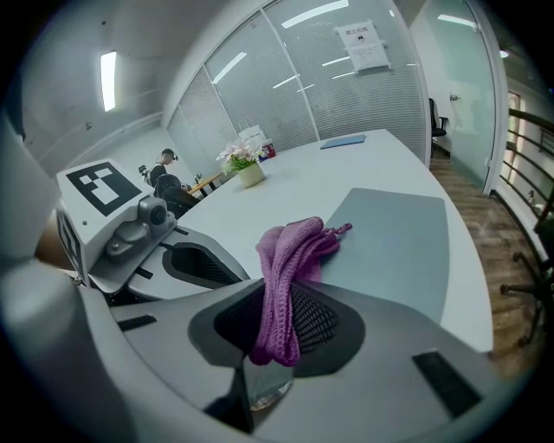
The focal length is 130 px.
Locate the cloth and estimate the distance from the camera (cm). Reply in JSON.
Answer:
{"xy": [290, 255], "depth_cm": 11.2}

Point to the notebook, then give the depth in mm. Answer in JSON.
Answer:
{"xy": [394, 239], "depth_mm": 118}

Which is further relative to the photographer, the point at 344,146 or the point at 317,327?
the point at 344,146

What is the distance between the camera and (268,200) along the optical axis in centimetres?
35.0

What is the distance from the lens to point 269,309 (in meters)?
0.09

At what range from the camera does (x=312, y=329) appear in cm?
7.1

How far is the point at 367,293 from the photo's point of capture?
9.3 cm

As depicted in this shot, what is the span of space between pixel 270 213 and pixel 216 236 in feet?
0.47

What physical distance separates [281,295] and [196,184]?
2.77 m

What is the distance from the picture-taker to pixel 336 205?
0.22 metres

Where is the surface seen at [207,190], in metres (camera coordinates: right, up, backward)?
(-1.436, 0.544, -2.428)

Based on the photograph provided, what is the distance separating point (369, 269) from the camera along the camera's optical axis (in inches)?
4.29

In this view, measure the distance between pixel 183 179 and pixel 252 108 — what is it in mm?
2658

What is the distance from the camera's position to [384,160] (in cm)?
28.4

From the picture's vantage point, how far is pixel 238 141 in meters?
0.45

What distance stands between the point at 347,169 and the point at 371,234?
250 mm

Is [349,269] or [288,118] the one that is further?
[288,118]

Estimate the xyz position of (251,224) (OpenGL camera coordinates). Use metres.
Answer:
(-0.059, -0.015, -0.283)

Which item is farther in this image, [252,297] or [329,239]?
[329,239]
